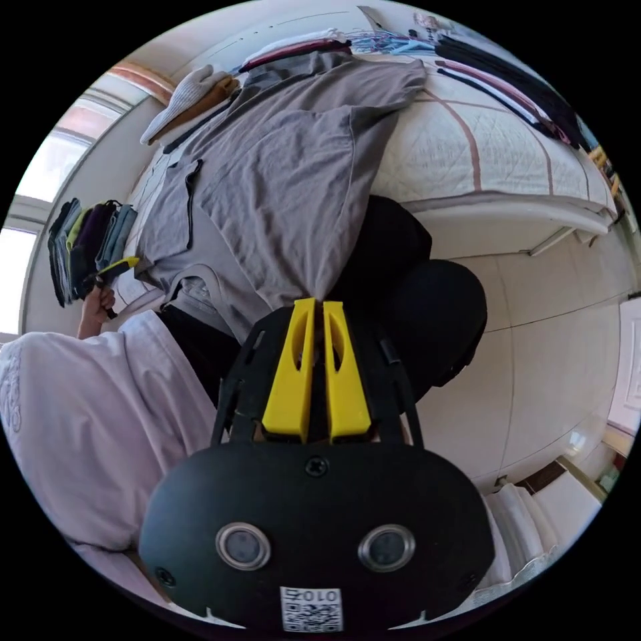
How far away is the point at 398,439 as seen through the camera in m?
0.06

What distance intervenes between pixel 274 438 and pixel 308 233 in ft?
0.61

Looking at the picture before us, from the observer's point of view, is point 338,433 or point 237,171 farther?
point 237,171

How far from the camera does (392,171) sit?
0.616ft

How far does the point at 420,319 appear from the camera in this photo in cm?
18.5

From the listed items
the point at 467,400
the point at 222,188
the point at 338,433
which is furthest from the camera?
the point at 467,400

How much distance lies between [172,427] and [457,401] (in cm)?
85.9

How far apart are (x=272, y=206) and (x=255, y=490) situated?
25.5cm

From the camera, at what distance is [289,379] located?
7.5cm

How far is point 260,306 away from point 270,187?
0.15 meters

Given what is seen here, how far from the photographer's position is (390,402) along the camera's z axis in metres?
0.07

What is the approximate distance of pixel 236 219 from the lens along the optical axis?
21.7 centimetres

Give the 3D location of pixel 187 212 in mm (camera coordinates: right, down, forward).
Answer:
(-238, -207, 245)

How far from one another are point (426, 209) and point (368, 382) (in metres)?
0.30

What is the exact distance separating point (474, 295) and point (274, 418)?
0.23 m

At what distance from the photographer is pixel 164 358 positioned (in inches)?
7.95

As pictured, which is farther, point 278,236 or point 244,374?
point 278,236

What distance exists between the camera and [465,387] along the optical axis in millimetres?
594

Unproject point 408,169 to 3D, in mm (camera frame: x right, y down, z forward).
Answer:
(118, -214, 182)

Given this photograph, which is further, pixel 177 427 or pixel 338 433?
pixel 177 427

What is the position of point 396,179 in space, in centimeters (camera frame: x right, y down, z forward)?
(10.4, -20.5, 19.6)

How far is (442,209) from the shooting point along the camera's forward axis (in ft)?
0.73

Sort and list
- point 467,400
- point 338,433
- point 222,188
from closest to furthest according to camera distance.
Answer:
point 338,433 → point 222,188 → point 467,400
